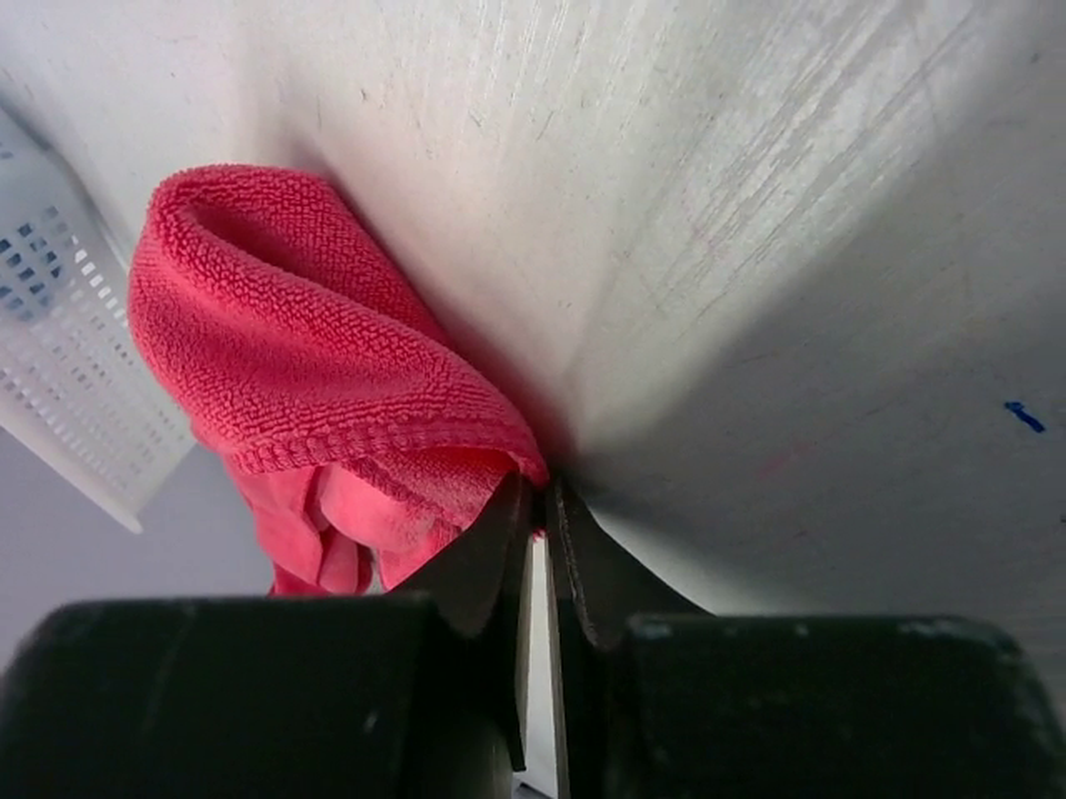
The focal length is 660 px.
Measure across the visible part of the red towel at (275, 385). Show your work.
Real size: about 5.1 cm
Endpoints: (200, 438), (412, 290)
Size in the image = sqrt((412 - 200)^2 + (438 - 290)^2) = 259 px
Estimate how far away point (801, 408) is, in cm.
8.2
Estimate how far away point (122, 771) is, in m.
0.029
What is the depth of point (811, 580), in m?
0.104
